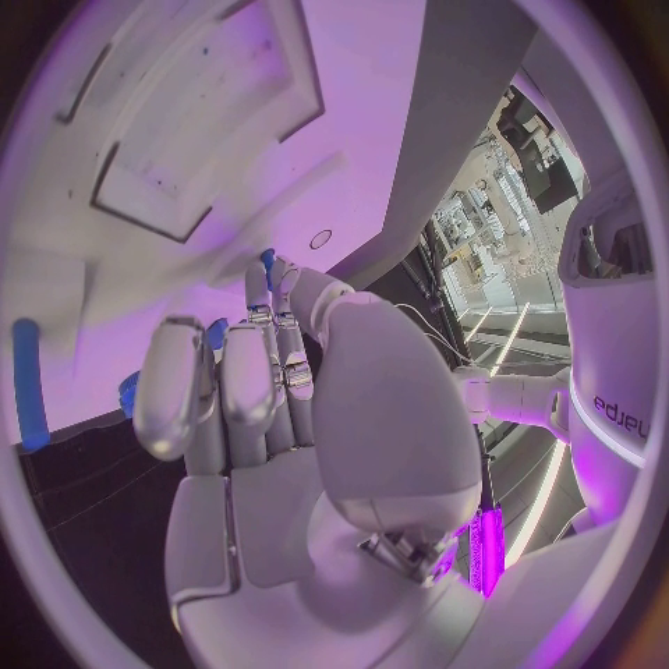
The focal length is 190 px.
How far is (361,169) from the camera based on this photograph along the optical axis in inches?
4.55

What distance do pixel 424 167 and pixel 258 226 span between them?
0.593 feet

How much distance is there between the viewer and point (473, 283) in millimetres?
2615

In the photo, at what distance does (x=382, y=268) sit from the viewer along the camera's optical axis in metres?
0.543

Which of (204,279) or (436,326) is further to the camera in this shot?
(436,326)

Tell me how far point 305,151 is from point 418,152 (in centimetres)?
12.1

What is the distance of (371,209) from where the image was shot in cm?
18.0

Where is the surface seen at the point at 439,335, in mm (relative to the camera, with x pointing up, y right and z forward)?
(-5, 410, 620)

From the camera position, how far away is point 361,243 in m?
0.252

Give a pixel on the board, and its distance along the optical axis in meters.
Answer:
(181, 183), 0.041 meters

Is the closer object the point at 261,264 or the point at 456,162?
the point at 261,264

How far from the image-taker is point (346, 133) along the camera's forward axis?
81 mm

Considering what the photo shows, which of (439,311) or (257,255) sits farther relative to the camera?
(439,311)

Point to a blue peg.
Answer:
(28, 385)

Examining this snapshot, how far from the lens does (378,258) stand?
1.303 feet

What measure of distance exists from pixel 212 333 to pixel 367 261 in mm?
301

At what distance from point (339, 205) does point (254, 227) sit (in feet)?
0.240

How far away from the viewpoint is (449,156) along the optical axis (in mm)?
157

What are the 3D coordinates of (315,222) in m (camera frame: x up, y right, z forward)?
(0.071, -0.010, 0.140)
